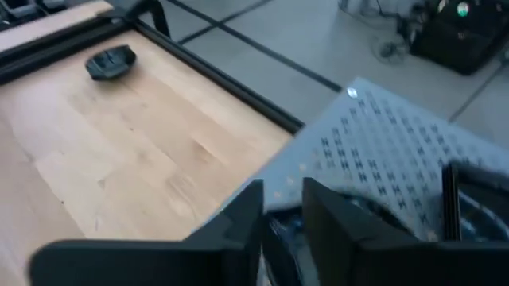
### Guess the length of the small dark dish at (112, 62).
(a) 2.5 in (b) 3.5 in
(b) 3.5 in

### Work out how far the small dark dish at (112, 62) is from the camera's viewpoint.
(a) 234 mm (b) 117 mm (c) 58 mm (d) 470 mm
(d) 470 mm

